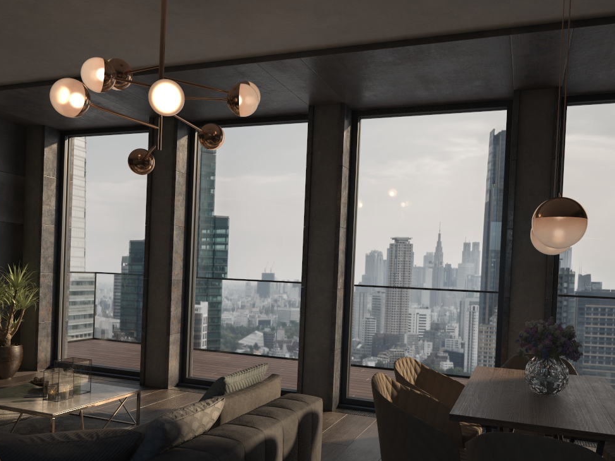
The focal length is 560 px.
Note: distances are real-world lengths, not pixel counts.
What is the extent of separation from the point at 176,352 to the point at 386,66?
375 cm

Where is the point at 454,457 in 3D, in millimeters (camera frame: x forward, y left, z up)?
(2501, -682, -1050)

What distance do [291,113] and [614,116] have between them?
301 centimetres

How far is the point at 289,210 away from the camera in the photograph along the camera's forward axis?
5981 millimetres

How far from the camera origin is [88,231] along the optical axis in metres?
6.95

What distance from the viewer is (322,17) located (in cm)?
388

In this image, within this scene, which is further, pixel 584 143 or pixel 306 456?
pixel 584 143

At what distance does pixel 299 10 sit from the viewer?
3.78 metres

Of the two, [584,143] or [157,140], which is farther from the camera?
[584,143]

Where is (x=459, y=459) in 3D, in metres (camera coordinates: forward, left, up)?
(2.51, -0.70, -1.06)

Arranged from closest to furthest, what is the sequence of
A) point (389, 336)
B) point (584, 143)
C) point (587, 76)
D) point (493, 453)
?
1. point (493, 453)
2. point (587, 76)
3. point (584, 143)
4. point (389, 336)

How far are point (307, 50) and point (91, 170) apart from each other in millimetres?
3761

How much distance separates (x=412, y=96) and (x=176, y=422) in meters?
3.92

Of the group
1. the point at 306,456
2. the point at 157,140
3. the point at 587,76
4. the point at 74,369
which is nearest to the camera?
the point at 306,456

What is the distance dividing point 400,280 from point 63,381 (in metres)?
3.14

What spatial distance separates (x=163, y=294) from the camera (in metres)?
6.16

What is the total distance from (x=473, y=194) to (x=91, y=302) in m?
4.67

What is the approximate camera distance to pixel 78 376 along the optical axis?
4270 mm

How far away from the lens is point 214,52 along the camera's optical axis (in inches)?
179

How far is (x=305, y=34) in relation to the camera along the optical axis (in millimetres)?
4146

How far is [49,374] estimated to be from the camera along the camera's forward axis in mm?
4063

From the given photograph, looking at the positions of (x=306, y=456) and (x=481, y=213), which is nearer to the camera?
(x=306, y=456)

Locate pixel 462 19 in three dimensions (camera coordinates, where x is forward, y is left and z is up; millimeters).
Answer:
(3812, -1017, 1380)
